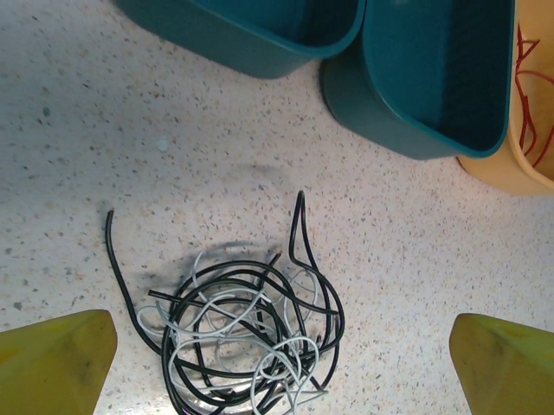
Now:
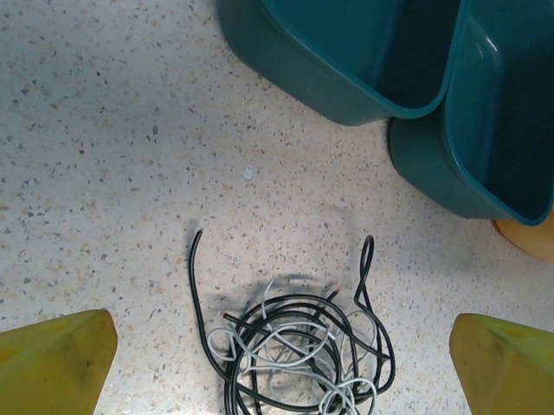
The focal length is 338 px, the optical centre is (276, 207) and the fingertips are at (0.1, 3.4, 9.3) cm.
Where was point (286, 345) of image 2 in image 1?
[225, 314]
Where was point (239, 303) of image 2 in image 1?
[171, 279]
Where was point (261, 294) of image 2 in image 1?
[192, 267]
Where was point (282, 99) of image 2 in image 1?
[192, 61]
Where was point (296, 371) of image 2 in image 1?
[240, 339]
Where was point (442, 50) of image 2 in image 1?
out of view
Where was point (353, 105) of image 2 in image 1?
[270, 58]
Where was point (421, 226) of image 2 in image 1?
[373, 175]
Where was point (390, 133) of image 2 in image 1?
[324, 82]
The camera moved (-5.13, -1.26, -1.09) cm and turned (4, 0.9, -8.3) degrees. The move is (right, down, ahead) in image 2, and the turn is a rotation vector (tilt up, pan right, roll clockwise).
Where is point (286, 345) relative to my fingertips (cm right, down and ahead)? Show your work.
Match in image 1: (225, 314)
Lens distortion: small
Corrected for the turn = (225, 314) rotated by (-4, -0.9, 8.3) degrees = (201, 332)
Disparity in x = 201 − 286 = -85 px
Pixels from centre = 201 − 276 = -75 px
Depth = (focal length × move right − pixels from centre × move ahead) / disparity = (338 × (-5.13) − (-75) × (-1.09)) / (-85) = (-1733.94 − 81.75) / (-85) = -1815.69 / (-85) = 21.4 cm
Right of the camera = (x − centre x) × depth / focal length = (286 − 276) × 21.4 / 338 = 0.6 cm
Down from the camera = (y − centre y) × depth / focal length = (345 − 207) × 21.4 / 338 = 8.7 cm
From the fingertips = (right, down, depth) − fingertips = (0.6, 8.7, 21.4) − (0.1, 3.4, 9.3) = (0.5, 5.3, 12.1) cm
Between the fingers? no
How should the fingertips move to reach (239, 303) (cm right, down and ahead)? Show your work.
Match in image 1: (171, 279)
Lens distortion: small
Corrected for the turn = (171, 279) rotated by (-4, -0.9, 8.3) degrees = (152, 288)
Disparity in x = 152 − 239 = -87 px
Pixels from centre = 152 − 276 = -124 px
Depth = (focal length × move right − pixels from centre × move ahead) / disparity = (338 × (-5.13) − (-124) × (-1.09)) / (-87) = (-1733.94 − 135.16) / (-87) = -1869.1 / (-87) = 21.5 cm
Right of the camera = (x − centre x) × depth / focal length = (239 − 276) × 21.5 / 338 = -2.4 cm
Down from the camera = (y − centre y) × depth / focal length = (303 − 207) × 21.5 / 338 = 6.1 cm
From the fingertips = (right, down, depth) − fingertips = (-2.4, 6.1, 21.5) − (0.1, 3.4, 9.3) = (-2.5, 2.7, 12.2) cm
Between the fingers? no
